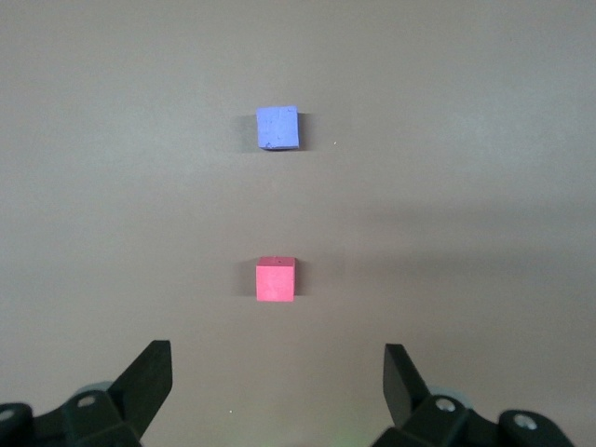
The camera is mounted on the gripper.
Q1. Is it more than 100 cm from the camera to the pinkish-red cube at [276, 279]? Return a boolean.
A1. False

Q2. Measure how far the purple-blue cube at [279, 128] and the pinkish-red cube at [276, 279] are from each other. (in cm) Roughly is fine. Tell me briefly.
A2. About 23 cm apart.

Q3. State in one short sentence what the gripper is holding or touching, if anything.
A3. The gripper isn't holding or touching anything.

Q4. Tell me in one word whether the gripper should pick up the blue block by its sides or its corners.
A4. Sides

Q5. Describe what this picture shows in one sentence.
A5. A blue cube and a pink cube sit apart on a plain grey surface, with the two black fingers of an open gripper at the bottom of the view.

